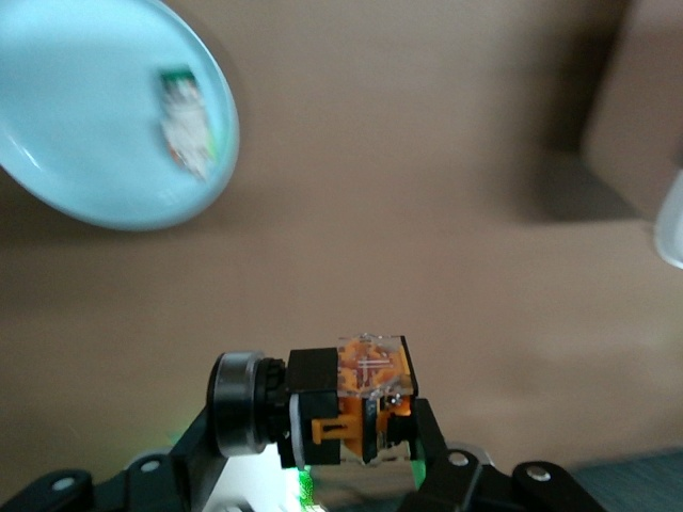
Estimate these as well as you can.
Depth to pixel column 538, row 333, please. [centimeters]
55.9 cm, roughly.

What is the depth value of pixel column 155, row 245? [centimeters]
Roughly 39.6 cm from the viewpoint.

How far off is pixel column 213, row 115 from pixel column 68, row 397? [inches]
I'd say 15.5 in.

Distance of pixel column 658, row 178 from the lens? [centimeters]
29.0 cm from the camera.

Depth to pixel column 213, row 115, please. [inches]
Looks like 12.8 in.

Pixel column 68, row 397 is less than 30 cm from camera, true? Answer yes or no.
no

